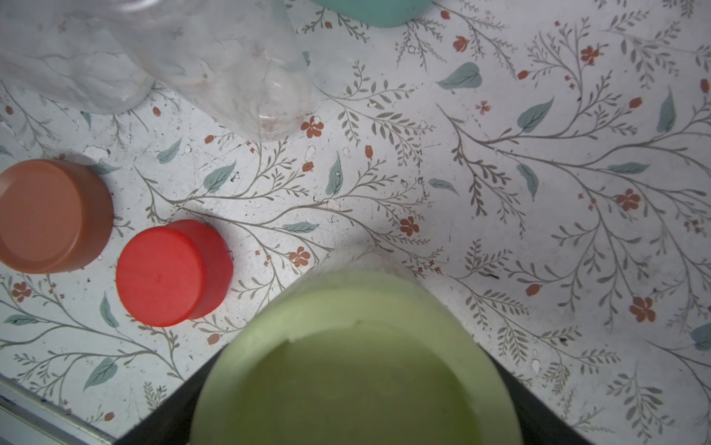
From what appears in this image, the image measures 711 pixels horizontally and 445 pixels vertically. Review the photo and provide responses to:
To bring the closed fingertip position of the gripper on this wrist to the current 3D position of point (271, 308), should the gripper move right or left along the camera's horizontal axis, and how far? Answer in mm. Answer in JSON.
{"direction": "left", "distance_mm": 20}

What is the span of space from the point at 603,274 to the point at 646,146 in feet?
0.31

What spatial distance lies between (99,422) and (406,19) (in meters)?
0.39

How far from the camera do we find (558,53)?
191mm

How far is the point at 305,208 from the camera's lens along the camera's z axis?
0.650 ft

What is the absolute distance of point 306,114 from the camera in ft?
0.65

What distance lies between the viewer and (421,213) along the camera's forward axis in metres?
0.19

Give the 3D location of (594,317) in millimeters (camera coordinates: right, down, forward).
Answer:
(182, 70, 186)

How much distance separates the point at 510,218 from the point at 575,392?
130 millimetres

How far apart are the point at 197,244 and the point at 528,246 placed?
0.801 feet

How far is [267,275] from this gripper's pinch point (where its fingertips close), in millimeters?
124

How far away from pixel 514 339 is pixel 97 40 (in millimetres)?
404

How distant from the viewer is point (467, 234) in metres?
0.19

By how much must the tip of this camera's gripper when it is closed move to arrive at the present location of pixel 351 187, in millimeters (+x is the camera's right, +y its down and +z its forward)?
(-2, -73, 102)

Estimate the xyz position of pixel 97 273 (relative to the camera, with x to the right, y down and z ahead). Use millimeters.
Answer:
(-210, 43, 204)

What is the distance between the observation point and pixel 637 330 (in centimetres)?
18.5

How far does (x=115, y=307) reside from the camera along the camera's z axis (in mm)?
203

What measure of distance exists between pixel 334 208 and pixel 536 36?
0.655 ft

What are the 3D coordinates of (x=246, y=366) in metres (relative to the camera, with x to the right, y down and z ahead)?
(-0.026, 0.034, 0.061)

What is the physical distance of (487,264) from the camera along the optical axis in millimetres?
191

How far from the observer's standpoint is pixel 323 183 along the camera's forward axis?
0.20 meters

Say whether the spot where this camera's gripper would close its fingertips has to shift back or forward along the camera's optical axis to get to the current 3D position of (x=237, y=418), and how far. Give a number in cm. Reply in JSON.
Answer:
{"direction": "back", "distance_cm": 3.1}
